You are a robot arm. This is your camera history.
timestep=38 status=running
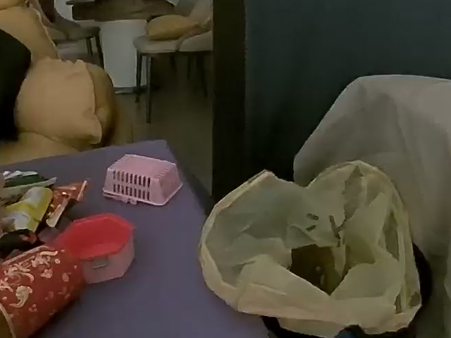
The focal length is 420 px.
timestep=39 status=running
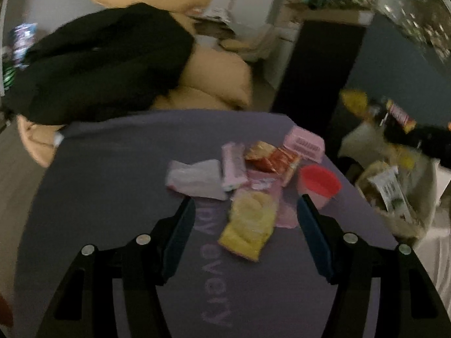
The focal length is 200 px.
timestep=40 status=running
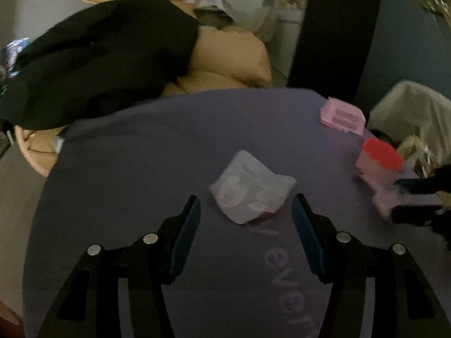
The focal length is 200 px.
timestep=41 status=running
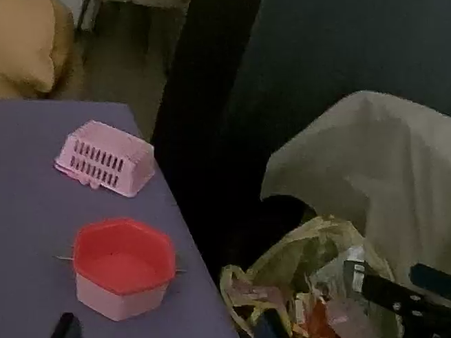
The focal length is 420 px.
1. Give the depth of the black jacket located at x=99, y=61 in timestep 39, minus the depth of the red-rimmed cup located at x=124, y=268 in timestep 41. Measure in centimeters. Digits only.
11
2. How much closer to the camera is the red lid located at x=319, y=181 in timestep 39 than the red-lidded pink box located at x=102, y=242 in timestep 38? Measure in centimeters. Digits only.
8
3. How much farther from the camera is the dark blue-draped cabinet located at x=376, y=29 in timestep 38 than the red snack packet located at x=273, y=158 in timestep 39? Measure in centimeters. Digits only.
20
